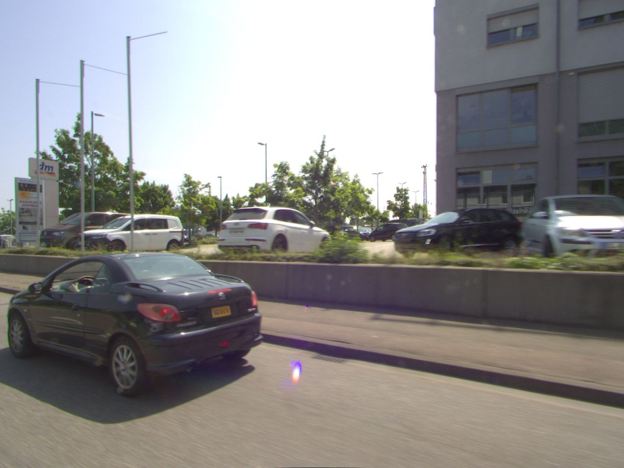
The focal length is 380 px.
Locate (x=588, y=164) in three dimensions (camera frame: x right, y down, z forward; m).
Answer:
(11.09, -2.68, 15.26)

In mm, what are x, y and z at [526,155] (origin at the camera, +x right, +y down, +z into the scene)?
(8810, -3089, 15699)

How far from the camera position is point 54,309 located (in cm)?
443

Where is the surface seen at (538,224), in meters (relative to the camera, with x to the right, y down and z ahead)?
(5.12, -0.21, 8.60)

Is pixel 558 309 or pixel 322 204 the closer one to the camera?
pixel 558 309

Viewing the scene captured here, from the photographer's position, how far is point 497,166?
53.5ft

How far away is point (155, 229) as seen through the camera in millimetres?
17269

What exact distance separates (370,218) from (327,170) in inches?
585

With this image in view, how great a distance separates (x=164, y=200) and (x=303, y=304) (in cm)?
5137

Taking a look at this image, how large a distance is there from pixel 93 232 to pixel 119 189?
13.1 metres

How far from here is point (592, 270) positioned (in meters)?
6.15

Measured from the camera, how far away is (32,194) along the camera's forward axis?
1854 centimetres

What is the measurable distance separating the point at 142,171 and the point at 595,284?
1178 inches

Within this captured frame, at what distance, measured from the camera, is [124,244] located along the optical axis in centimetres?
1603

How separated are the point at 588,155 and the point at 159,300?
16.9 meters

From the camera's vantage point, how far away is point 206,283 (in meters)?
4.31

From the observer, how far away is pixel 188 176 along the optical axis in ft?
118

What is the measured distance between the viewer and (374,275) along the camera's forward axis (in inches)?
302

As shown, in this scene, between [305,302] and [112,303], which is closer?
[112,303]

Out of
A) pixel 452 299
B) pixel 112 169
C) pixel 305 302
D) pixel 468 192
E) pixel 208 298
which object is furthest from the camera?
pixel 112 169

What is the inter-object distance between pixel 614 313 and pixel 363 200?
94.3 feet

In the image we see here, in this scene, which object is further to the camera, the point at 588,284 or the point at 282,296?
the point at 282,296

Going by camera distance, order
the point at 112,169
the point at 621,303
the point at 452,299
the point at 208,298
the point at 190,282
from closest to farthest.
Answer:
the point at 208,298, the point at 190,282, the point at 621,303, the point at 452,299, the point at 112,169
